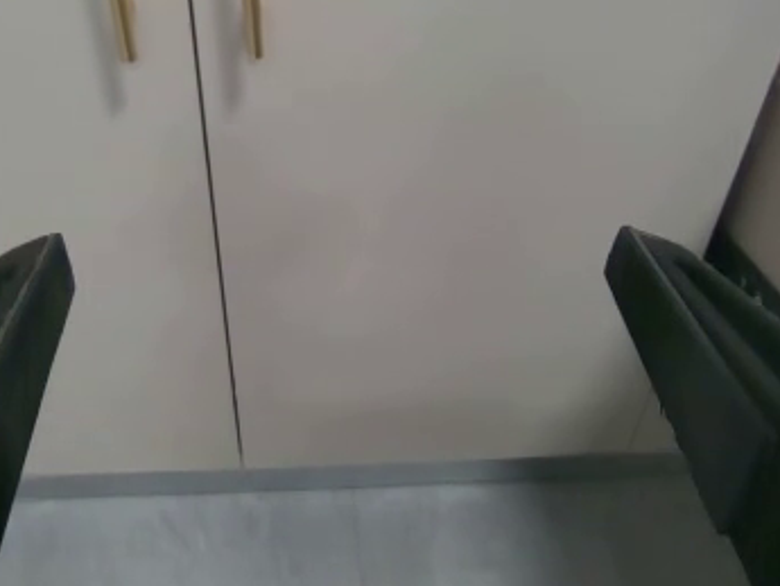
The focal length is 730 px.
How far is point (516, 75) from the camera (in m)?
0.50
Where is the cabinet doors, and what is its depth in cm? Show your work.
Location: (475, 166)
Edge pixels: (213, 168), (735, 168)
Span in the image = 735 - 213 = 522 px
Physical span ≈ 39.8 cm
Depth = focal length × physical span / span in the image = 730 × 39.8 / 522 = 55.7 cm
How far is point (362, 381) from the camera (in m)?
0.68
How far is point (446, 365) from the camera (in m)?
0.67
